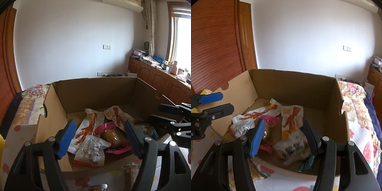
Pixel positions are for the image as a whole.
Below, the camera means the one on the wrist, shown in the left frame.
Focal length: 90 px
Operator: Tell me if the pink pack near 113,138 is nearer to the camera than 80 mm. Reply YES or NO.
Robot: NO
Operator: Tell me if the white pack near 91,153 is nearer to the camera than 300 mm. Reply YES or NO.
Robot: YES
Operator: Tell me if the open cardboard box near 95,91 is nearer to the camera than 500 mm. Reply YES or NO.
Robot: YES
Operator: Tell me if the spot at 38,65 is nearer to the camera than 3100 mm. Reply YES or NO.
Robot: YES
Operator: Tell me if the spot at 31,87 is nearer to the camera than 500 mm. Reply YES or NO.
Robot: NO
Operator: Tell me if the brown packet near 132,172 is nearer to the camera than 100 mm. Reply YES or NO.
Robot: NO
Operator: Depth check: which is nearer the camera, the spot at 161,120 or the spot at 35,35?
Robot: The spot at 161,120
